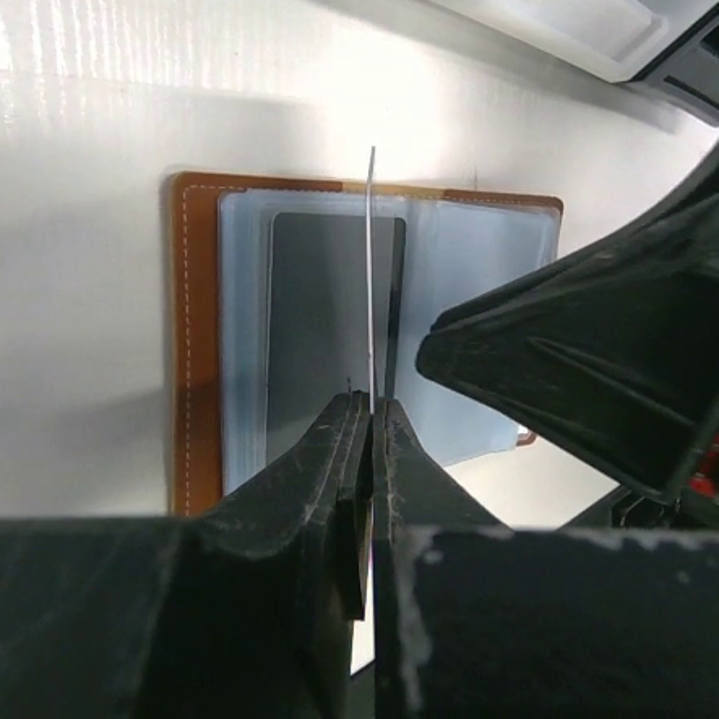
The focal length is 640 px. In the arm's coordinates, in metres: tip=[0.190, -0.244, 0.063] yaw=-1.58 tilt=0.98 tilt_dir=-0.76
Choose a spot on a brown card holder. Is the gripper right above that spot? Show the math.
Brown card holder: at (195, 484)
Going straight down, the gripper lands at: (248, 360)
Gap right in the picture ≈ -0.019 m
Gap up in the picture ≈ -0.033 m
Picture right, in the arm's axes = (cos(yaw), sin(yaw)) = (cos(-1.58), sin(-1.58)) = (-0.009, -1.000)
Picture up, in the arm's axes = (-sin(yaw), cos(yaw)) = (1.000, -0.009)
Move = gap right · picture right + gap up · picture up = -0.019 · (-0.009, -1.000) + (-0.033) · (1.000, -0.009) = (-0.033, 0.019) m
New position = tip + move = (0.190, -0.244) + (-0.033, 0.019) = (0.157, -0.225) m
Length of the move = √((-0.033)² + 0.019²) = 0.038 m
Lined up (within 0.02 m)? 0.038 ≥ 0.02, so no
